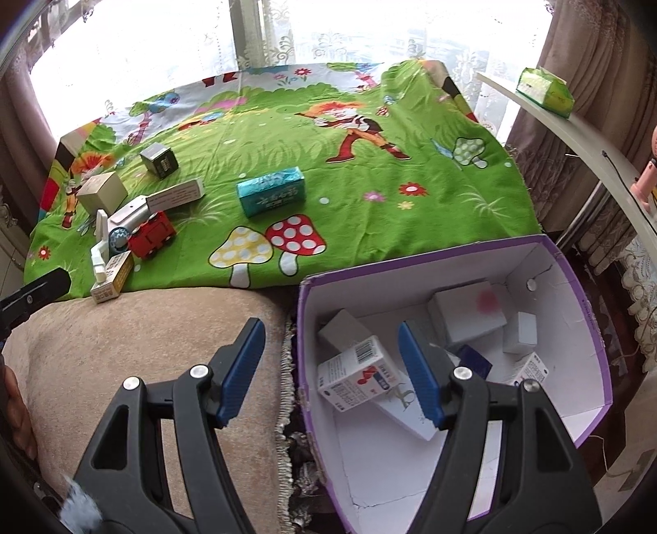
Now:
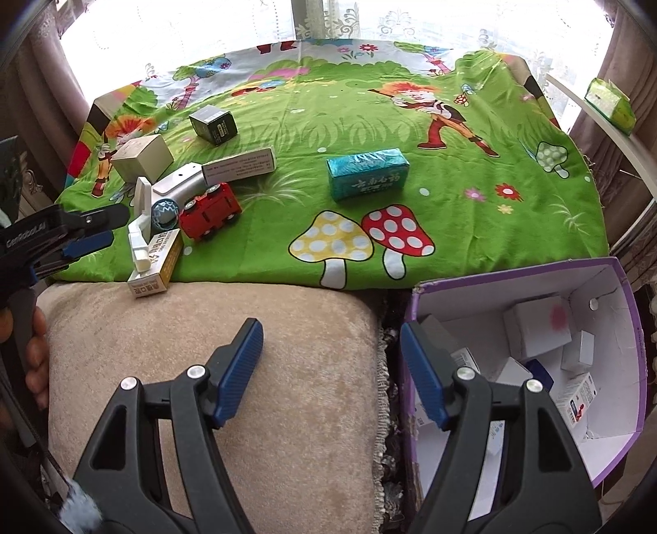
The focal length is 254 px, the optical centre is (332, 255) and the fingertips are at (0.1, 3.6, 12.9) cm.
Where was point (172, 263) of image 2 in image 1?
[123, 276]
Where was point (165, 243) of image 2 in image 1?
[119, 262]
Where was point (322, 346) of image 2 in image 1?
[218, 326]
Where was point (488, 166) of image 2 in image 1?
[395, 169]
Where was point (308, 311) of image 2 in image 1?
[213, 303]
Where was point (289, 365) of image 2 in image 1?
[190, 338]
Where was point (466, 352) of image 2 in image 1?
[373, 339]
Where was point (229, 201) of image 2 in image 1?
[165, 226]
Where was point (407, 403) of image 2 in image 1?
[299, 379]
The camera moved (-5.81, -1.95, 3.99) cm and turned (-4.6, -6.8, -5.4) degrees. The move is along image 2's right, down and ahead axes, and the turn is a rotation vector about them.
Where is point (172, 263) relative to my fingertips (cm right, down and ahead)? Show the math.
In image 1: (123, 276)
Lens distortion: noticeable, but triangulation still works here
Without the rotation = (123, 276) rotated by (4.6, 6.8, 5.4) degrees = (169, 238)
Parallax in y = 238 - 263 = -25 px
Pixels from centre = 238 - 255 = -17 px
Depth = (focal length × move down - pixels from centre × move ahead) / parallax = (254 × (-1.95) - (-17) × 3.99) / (-25) = (-495.3 - (-67.83)) / (-25) = -427.47 / (-25) = 17.1 cm
Right of the camera ≈ -12.7 cm
Down from the camera ≈ 0.7 cm
From the fingertips = (right, down, depth) - fingertips = (-12.7, 0.7, 17.1) - (0.1, 3.6, 12.9) = (-12.8, -2.9, 4.2) cm
If I closed now, would that point be between the fingertips? no
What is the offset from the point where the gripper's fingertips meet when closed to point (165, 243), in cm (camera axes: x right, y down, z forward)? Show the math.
In image 1: (119, 262)
Lens distortion: too large to triangulate
Estimated depth ≈ 18.0 cm
Right of the camera ≈ -14.1 cm
Down from the camera ≈ -1.0 cm
From the fingertips = (right, down, depth) - fingertips = (-14.1, -1.0, 18.0) - (0.1, 3.6, 12.9) = (-14.2, -4.6, 5.1) cm
If I closed now, would that point be between the fingertips? no
